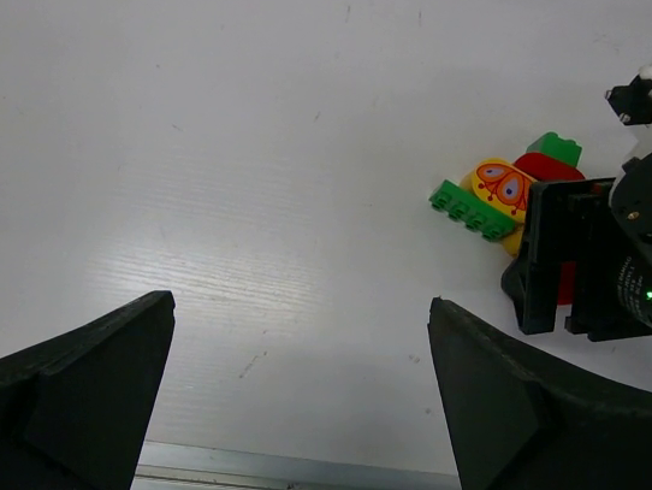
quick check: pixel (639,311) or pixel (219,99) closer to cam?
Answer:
pixel (639,311)
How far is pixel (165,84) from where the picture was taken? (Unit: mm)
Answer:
392
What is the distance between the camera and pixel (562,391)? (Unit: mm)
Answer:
73
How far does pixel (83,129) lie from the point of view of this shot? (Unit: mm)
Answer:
380
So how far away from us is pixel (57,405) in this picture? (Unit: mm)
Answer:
84
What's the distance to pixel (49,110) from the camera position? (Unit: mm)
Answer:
381
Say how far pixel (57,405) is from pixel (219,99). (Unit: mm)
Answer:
346
